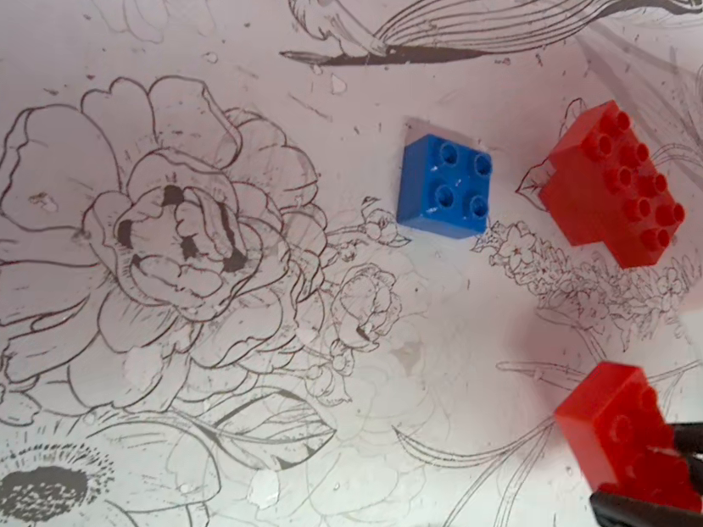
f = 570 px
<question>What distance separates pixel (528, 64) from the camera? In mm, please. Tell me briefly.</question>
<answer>Along the camera's viewing axis, pixel (528, 64) is 269 millimetres out.</answer>
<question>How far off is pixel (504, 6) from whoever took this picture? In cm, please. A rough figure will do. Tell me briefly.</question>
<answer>Seen from the camera, pixel (504, 6) lies at a depth of 27 centimetres.</answer>
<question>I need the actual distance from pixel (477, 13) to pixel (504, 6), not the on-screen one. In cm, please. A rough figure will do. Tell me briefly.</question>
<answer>The estimated distance from pixel (504, 6) to pixel (477, 13) is 2 centimetres.</answer>
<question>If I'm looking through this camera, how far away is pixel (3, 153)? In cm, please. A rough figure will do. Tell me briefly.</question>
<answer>Relative to the camera, pixel (3, 153) sits at a depth of 18 centimetres.</answer>
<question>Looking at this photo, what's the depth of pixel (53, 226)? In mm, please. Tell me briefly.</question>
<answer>The distance from the camera to pixel (53, 226) is 186 millimetres.</answer>
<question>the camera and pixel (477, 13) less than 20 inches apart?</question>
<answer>Yes</answer>
